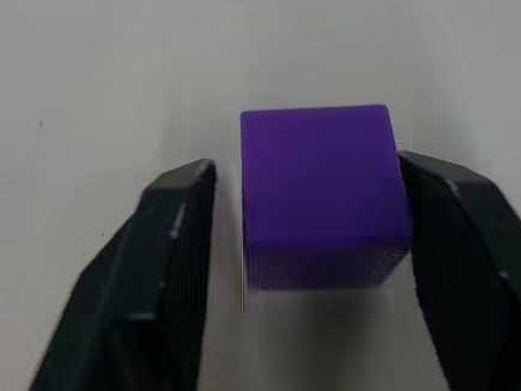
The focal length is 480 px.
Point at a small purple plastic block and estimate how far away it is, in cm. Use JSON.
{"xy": [326, 220], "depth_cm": 8.1}
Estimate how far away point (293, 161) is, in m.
0.087
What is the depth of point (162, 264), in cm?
6.2
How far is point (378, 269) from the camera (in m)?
0.089
